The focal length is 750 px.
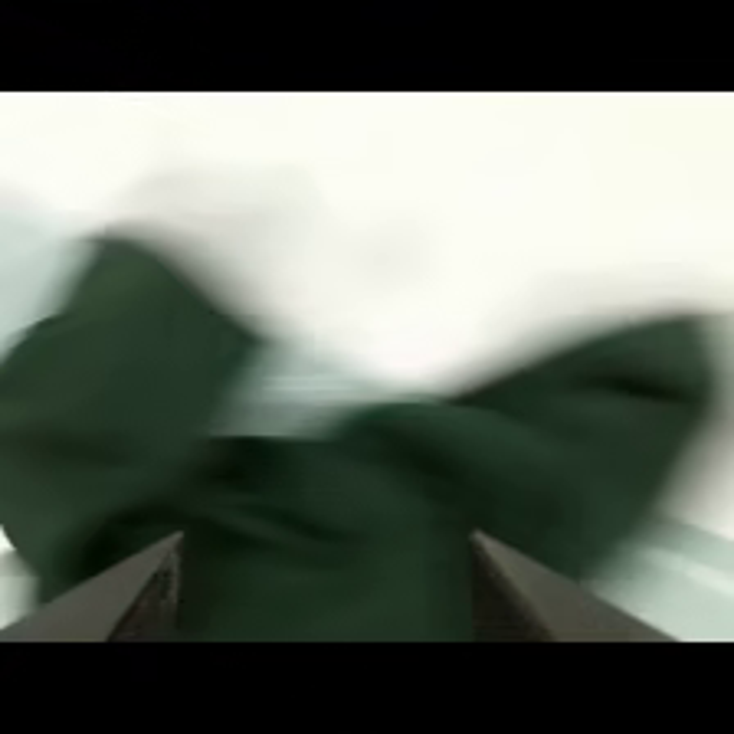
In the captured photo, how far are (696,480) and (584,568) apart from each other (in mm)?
61

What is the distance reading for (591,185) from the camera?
0.326 meters

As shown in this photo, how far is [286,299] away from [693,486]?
0.695ft

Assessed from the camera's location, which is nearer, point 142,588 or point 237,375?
point 142,588

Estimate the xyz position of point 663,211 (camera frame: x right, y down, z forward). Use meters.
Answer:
(0.144, -0.082, 0.315)

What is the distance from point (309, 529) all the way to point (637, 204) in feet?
0.686

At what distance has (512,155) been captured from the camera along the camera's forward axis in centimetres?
34.0

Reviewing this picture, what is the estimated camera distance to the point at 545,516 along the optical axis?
0.344 meters

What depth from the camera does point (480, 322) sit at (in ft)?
1.160

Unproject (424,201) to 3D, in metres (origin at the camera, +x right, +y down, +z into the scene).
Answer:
(0.051, -0.099, 0.360)

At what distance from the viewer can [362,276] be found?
0.376m

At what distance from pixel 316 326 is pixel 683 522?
0.637ft

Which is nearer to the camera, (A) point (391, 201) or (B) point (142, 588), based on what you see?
(B) point (142, 588)

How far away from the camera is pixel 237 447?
0.385 meters

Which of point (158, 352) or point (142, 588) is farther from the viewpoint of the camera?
point (158, 352)

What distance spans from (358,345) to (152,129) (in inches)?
6.86

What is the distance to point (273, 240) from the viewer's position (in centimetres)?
39.6

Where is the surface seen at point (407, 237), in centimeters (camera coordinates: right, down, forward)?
(4.3, -8.3, 36.5)

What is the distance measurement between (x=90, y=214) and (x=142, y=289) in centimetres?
8.6

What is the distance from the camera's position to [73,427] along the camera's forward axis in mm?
371

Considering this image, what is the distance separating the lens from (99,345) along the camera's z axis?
1.254ft
